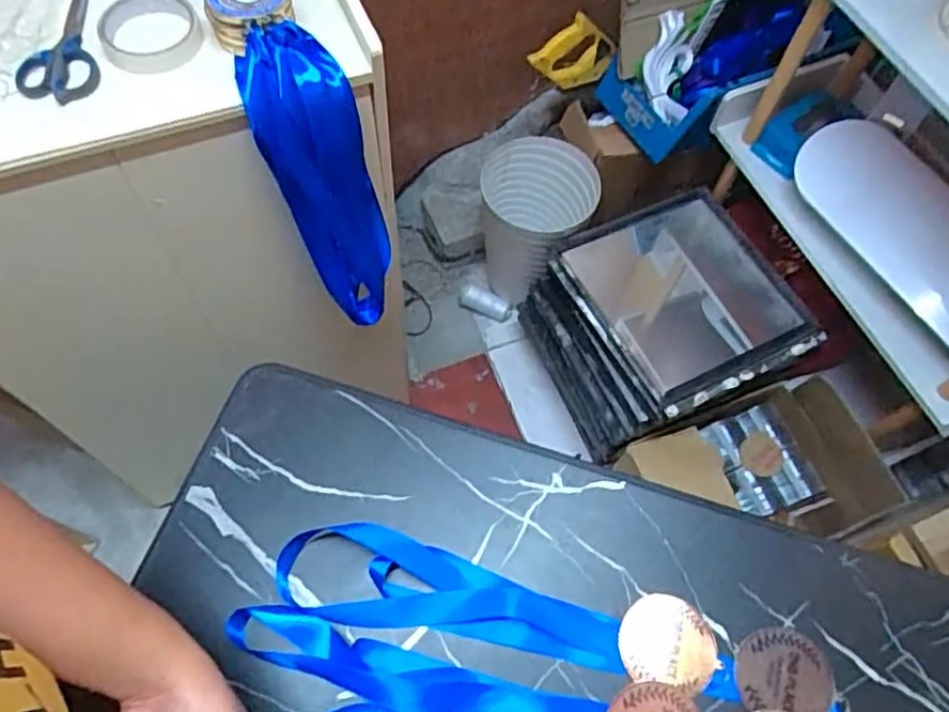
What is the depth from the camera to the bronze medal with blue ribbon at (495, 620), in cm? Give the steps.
Opposite edges: (277, 570), (729, 660)
Real span across the line of sight ≈ 36.7 cm
Span in the image = sqrt((729 - 277)^2 + (660 - 570)^2) = 461 px
Focal length ≈ 690 px
Distance from the camera = focal length * real span / span in the image = 690 * 36.7 / 461 = 54.9 cm
